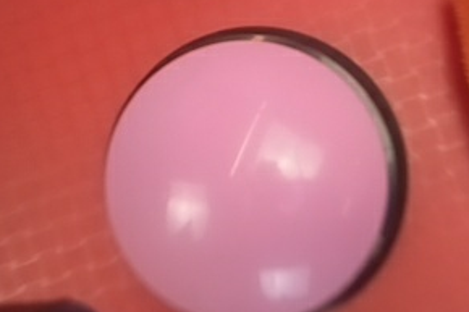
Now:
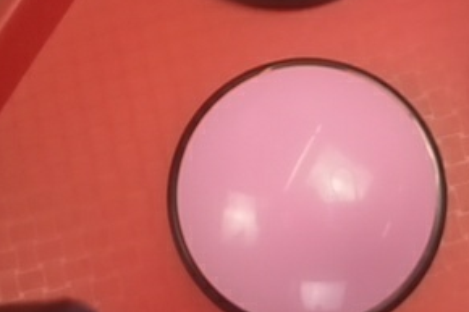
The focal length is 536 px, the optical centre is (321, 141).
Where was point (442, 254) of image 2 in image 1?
[408, 228]
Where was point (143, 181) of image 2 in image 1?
[85, 175]
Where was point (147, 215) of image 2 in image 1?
[94, 211]
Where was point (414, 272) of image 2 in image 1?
[370, 257]
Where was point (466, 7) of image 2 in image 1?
out of view
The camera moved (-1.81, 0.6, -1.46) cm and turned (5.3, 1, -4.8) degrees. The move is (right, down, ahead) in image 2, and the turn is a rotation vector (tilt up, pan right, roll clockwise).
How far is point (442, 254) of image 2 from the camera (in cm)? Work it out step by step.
In image 1: (408, 228)
Lens distortion: small
Without the rotation = (408, 228) rotated by (-5.3, -1, 4.8) degrees = (390, 286)
Disparity in x = 390 − 442 = -52 px
Pixels from centre = 390 − 321 = 69 px
Depth = (focal length × move right − pixels from centre × move ahead) ÷ disparity = (536 × (-1.81) − 69 × (-1.46)) ÷ (-52) = (-970.16 − (-100.74)) ÷ (-52) = -869.42 ÷ (-52) = 16.7 cm
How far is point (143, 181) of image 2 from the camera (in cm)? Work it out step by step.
In image 1: (85, 175)
Lens distortion: small
Without the rotation = (85, 175) rotated by (-5.3, -1, 4.8) degrees = (68, 205)
Disparity in x = 68 − 143 = -75 px
Pixels from centre = 68 − 321 = -253 px
Depth = (focal length × move right − pixels from centre × move ahead) ÷ disparity = (536 × (-1.81) − (-253) × (-1.46)) ÷ (-75) = (-970.16 − 369.38) ÷ (-75) = -1339.54 ÷ (-75) = 17.9 cm
